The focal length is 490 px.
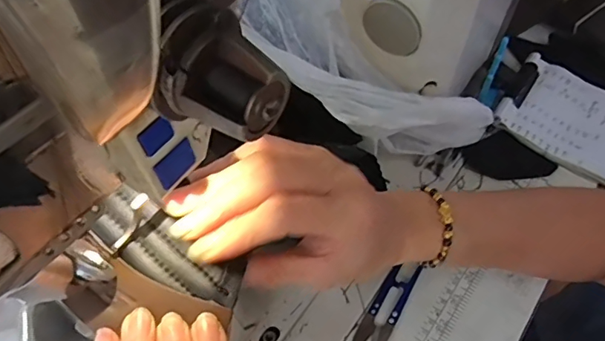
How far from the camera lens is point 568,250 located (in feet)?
1.074

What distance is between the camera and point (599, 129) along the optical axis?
44.6cm

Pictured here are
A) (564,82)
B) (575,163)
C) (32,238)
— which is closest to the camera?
(32,238)

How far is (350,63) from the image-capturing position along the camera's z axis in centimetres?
40.2

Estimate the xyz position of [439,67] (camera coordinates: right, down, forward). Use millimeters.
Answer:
(109, -82, 385)

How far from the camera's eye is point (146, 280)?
0.723 ft

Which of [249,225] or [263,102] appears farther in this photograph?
[249,225]

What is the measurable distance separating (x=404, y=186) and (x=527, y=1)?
274 millimetres

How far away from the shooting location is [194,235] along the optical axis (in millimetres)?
223

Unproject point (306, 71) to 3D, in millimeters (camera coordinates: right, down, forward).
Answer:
(3, -68, 344)

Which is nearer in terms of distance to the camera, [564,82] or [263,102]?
[263,102]

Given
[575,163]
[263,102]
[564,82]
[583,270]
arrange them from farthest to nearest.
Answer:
[564,82]
[575,163]
[583,270]
[263,102]

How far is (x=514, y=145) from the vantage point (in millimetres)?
458

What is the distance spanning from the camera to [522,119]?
1.499 ft

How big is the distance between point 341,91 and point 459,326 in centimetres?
20.5

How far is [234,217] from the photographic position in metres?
0.218

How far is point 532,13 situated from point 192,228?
0.483 meters

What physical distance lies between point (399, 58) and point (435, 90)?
0.153 feet

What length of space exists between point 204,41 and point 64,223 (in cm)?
8.7

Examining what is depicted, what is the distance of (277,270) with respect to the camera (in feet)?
0.784

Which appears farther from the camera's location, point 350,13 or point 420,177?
point 420,177

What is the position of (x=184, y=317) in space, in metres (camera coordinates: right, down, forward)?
(-0.050, 0.063, 0.214)

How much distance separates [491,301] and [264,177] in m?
0.257
